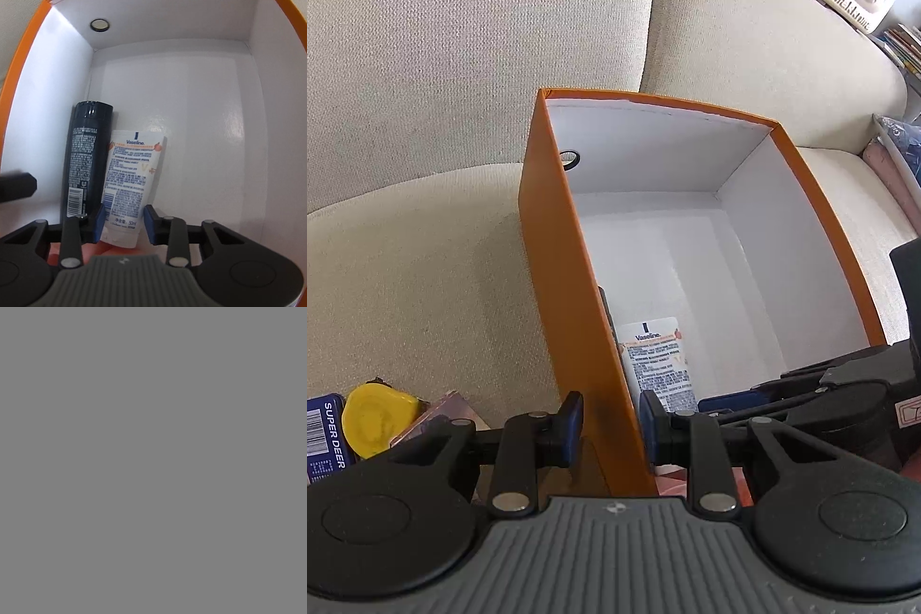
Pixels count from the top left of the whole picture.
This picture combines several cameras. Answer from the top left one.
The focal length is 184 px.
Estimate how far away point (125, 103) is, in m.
0.18
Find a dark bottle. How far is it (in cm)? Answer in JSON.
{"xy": [86, 159], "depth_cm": 15.6}
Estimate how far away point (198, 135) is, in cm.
15.1
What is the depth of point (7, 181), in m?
0.11
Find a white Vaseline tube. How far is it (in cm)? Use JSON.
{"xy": [130, 182], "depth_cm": 15.3}
